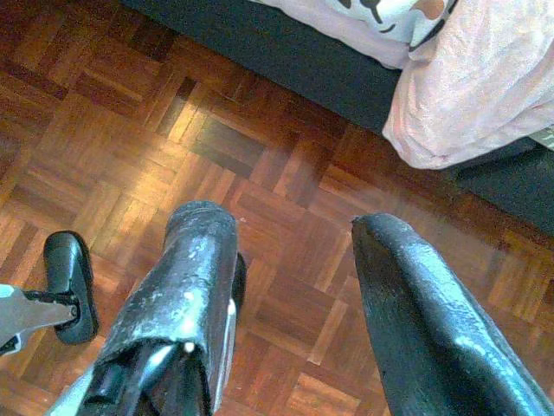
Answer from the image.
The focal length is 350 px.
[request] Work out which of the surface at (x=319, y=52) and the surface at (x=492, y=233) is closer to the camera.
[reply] The surface at (x=319, y=52), it seems.
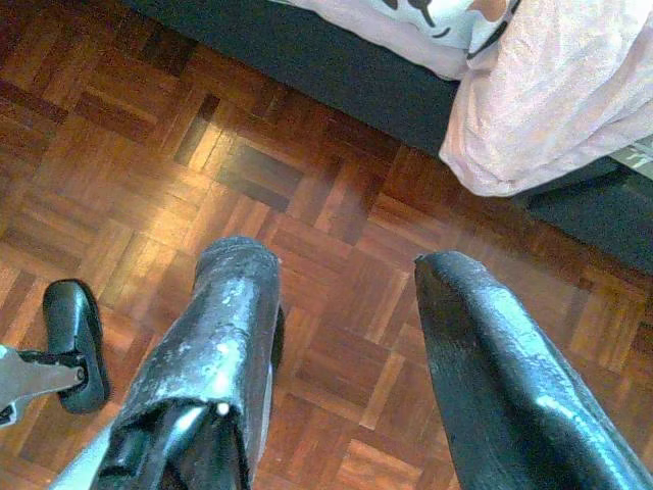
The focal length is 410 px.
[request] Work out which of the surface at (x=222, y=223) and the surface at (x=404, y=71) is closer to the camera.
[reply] The surface at (x=404, y=71), it seems.
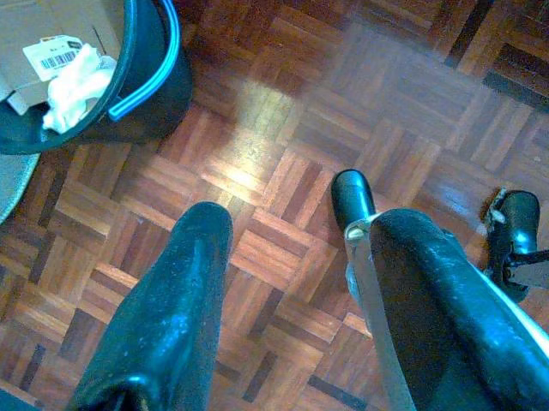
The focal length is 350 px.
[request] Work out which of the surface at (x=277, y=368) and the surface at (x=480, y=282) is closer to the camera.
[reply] The surface at (x=480, y=282), it seems.
